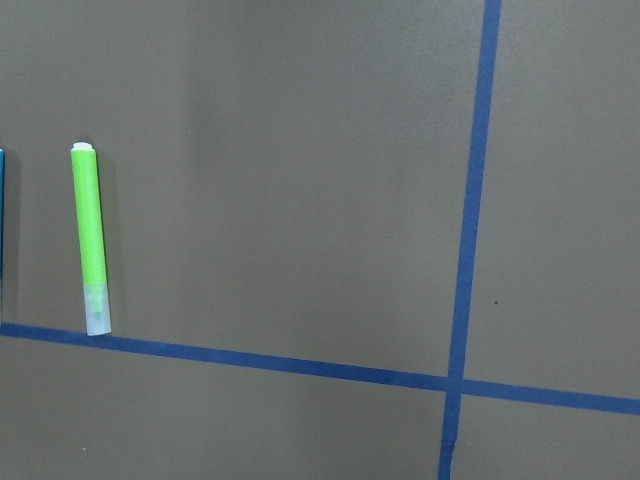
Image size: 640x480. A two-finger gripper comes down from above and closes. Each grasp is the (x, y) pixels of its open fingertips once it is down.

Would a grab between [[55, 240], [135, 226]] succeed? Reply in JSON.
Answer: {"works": true}

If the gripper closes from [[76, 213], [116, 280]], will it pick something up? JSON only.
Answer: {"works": false, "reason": "slips"}

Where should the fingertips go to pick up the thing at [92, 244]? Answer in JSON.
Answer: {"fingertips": [[72, 239], [119, 236]]}

